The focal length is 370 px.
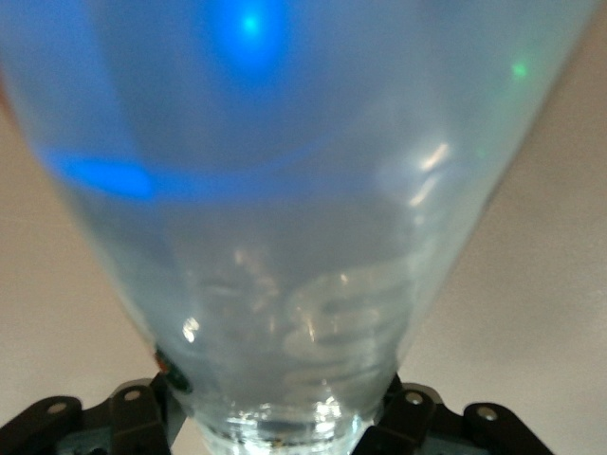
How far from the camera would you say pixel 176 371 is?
13.9 cm

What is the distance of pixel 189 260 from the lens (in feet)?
0.455

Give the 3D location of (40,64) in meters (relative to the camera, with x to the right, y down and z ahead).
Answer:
(-0.069, -0.043, 0.095)

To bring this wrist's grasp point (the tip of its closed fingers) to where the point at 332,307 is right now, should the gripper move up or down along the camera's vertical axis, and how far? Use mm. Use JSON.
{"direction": "up", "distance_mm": 31}

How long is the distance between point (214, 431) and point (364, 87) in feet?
0.419

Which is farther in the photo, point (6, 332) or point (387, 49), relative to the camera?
point (6, 332)

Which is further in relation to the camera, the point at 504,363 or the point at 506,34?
the point at 504,363

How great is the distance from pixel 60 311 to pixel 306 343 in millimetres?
134

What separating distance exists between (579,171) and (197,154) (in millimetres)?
127

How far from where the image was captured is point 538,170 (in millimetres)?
123

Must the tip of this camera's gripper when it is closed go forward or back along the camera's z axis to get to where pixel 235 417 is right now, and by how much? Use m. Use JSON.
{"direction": "back", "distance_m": 0.032}

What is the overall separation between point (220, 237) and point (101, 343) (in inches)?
5.35

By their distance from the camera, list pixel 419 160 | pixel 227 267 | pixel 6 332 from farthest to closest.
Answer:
pixel 6 332 → pixel 227 267 → pixel 419 160

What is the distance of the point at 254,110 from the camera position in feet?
0.342

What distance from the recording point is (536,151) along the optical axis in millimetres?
118

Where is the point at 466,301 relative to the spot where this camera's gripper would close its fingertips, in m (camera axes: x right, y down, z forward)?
(0.091, -0.027, 0.021)

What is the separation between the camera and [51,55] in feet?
0.305

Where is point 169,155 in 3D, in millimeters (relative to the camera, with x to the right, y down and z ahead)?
(-43, -24, 115)

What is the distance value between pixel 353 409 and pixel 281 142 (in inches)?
3.97

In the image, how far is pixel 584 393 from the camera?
29.1 cm

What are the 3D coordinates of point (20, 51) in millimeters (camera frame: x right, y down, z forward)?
(-73, -46, 93)

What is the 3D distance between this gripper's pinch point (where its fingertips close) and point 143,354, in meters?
0.111

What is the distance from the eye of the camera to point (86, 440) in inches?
4.00

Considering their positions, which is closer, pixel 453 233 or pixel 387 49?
pixel 387 49

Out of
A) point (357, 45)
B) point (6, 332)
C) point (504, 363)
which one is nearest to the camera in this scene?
point (357, 45)

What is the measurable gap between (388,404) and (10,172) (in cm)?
14.6

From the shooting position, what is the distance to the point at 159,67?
0.095 m
